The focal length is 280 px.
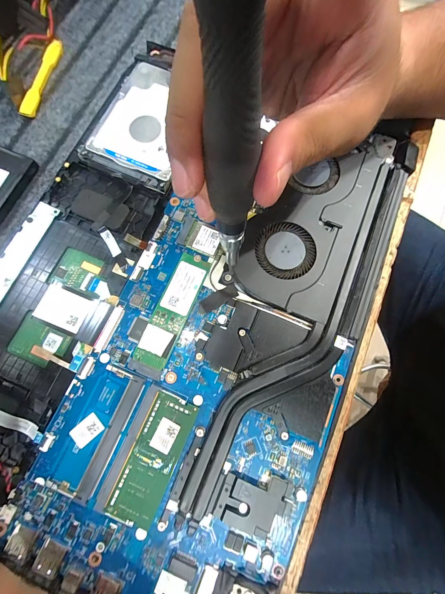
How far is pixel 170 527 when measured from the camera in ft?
0.513

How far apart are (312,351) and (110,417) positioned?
132 mm

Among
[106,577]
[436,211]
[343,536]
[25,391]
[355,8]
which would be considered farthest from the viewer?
[436,211]

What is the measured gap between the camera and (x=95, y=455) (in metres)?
0.165

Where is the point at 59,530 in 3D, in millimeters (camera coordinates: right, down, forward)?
(-91, 130, 155)

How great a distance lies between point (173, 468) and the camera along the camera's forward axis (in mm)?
163

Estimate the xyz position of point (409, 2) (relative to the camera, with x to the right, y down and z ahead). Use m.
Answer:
(0.953, -1.501, 1.427)

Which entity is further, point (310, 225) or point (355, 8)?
point (310, 225)

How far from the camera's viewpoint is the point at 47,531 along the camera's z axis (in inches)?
6.11

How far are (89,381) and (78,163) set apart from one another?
0.160 metres

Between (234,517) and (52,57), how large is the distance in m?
0.378

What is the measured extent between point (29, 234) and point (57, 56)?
175mm

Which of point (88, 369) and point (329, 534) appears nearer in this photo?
point (88, 369)

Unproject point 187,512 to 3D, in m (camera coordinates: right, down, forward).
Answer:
(-0.019, 0.120, 0.156)

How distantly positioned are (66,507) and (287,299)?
180 millimetres

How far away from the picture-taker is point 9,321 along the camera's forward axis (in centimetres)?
18.7

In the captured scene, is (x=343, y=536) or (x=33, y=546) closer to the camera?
(x=33, y=546)

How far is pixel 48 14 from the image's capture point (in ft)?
0.806

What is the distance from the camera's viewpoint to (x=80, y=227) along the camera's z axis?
0.203 metres

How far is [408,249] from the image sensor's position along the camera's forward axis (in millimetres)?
477

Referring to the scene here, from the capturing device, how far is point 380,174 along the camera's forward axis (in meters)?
0.211

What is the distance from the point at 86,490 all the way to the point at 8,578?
4.5cm

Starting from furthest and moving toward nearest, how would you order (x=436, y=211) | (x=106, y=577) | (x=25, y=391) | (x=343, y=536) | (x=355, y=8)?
(x=436, y=211) → (x=343, y=536) → (x=25, y=391) → (x=106, y=577) → (x=355, y=8)
